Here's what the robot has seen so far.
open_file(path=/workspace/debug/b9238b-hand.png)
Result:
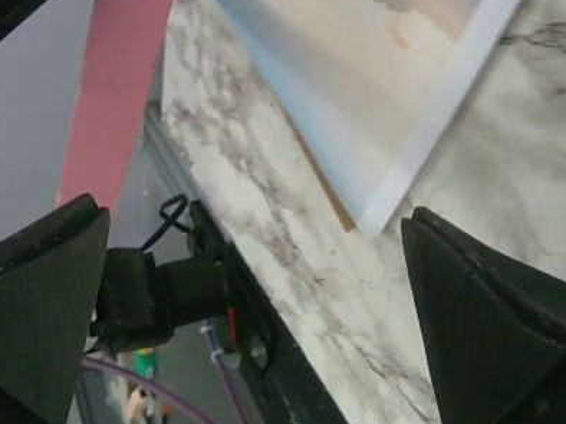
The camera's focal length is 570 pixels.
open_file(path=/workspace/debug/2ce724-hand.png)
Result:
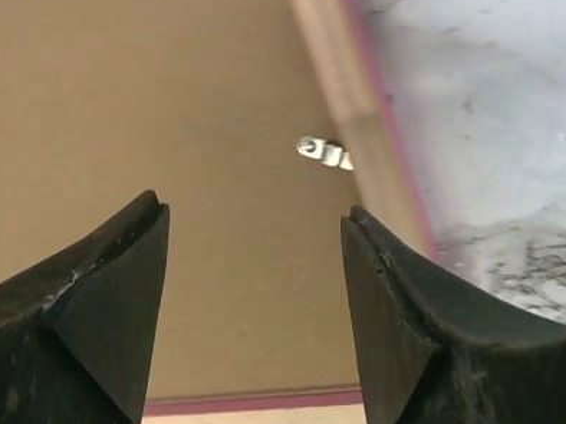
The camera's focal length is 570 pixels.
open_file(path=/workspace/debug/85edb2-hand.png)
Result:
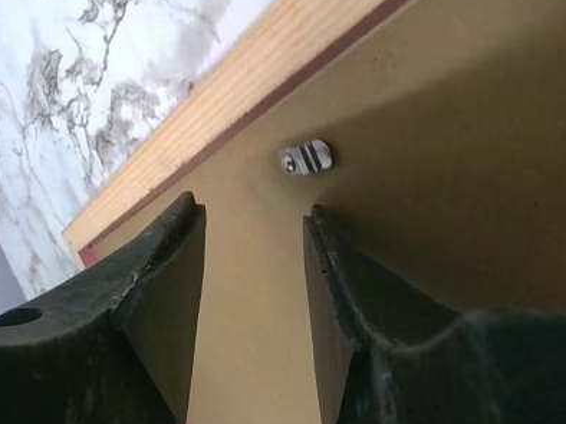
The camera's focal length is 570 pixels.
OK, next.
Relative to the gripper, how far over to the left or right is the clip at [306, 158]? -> The off-center distance of the clip at [306, 158] from the gripper centerline is 14 mm to the right.
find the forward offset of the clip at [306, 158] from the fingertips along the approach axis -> Looking down the gripper's axis, the fingertips are behind the clip at [306, 158] by 8 mm.
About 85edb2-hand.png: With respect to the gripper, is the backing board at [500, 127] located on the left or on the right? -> To reach the backing board at [500, 127], the hand has to go right.
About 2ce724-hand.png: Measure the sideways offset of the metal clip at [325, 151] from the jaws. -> Measured left/right from the fingertips, the metal clip at [325, 151] sits 25 mm to the right.
